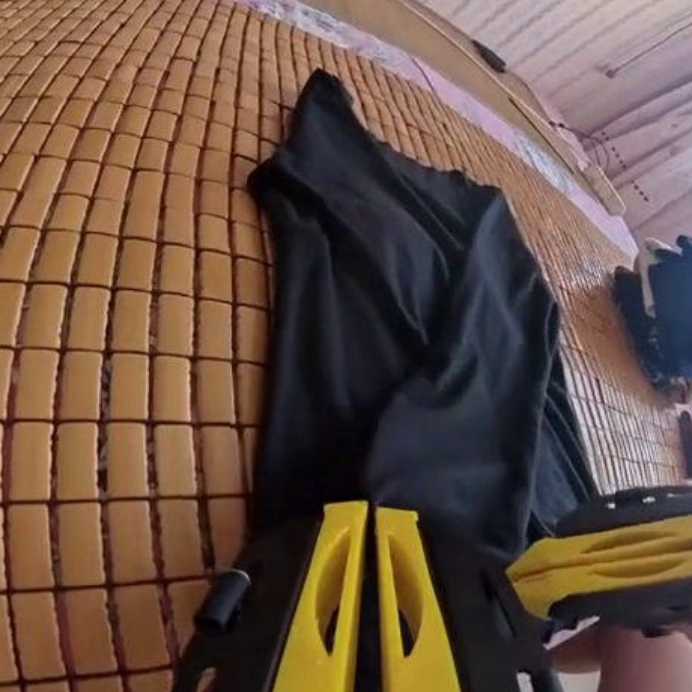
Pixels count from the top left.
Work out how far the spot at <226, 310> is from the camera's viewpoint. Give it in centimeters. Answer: The camera is 26.5 cm from the spot at <226, 310>.
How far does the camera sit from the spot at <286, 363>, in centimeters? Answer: 26.0 cm, roughly.
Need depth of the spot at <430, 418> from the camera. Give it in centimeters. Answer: I'd estimate 29.7 cm.
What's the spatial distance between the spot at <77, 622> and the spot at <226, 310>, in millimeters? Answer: It's about 191 mm.
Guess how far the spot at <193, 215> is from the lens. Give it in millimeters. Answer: I'd say 292 mm.
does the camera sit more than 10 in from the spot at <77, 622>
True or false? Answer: false
